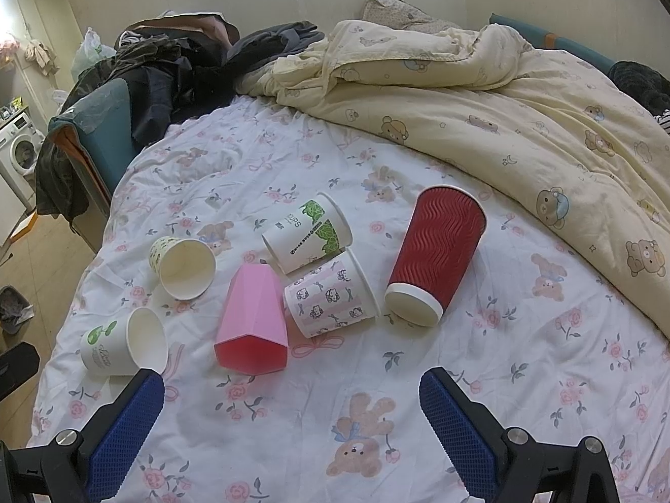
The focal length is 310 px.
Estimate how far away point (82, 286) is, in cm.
36.4
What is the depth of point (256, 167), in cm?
51.2
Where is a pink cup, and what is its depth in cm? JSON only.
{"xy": [253, 321], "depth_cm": 25.4}
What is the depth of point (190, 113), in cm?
76.8
